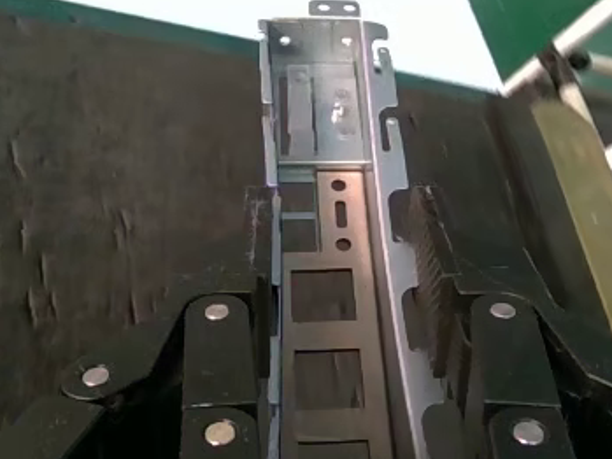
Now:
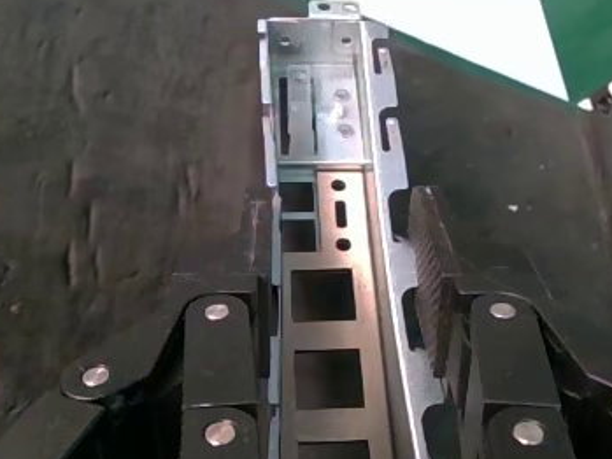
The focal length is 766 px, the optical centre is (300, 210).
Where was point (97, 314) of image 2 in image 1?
[59, 345]
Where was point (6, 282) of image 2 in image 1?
out of view
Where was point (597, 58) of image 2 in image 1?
[549, 10]
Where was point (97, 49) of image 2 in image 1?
[30, 122]
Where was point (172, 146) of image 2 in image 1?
[105, 194]
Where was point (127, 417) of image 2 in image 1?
on the gripper
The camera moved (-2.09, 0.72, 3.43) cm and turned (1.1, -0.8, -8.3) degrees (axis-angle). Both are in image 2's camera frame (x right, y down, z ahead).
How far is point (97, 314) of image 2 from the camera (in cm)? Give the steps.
Same point in image 1: (59, 345)
Lens distortion: small
Corrected for the turn = (59, 345) rotated by (-1.1, 0.8, 8.3) degrees = (52, 324)
Parallax in x = 52 - 97 = -45 px
Pixels from centre = 52 - 300 = -248 px
Depth = (focal length × move right - pixels from centre × move ahead) / parallax = (766 × (-2.09) - (-248) × 3.43) / (-45) = (-1600.94 - (-850.64)) / (-45) = -750.3 / (-45) = 16.7 cm
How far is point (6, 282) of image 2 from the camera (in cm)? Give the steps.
Same point in image 1: out of view, so can't triangulate
Depth by eye ≈ 14.9 cm
